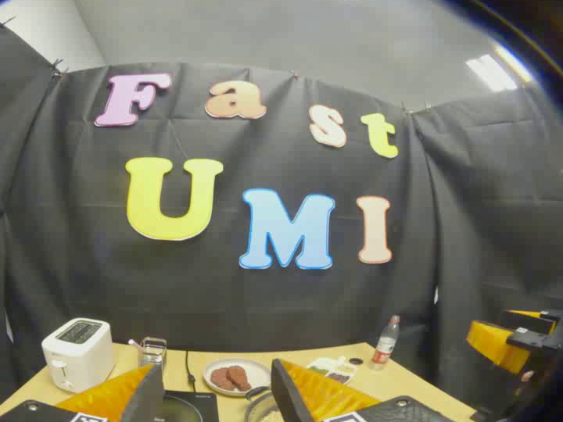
Query: Calculate the distance from pixel (115, 292) to pixel (199, 116). Measure in cm.
Result: 87.3 centimetres
Query: what is the distance from camera to pixel (199, 116) minus the distance to pixel (236, 406)
Measure in cm.
Result: 49.0 centimetres
Query: How far back from pixel (57, 342) is pixel (115, 292) along the optical axis? Measure in cm.
Result: 39.0 centimetres
Query: Estimate how far pixel (277, 269) lies from pixel (120, 316) in the physical scene. Measure in cm.
Result: 64.7 centimetres
Query: What's the depth to pixel (148, 327)? Measure in cm.
Result: 73.6 centimetres
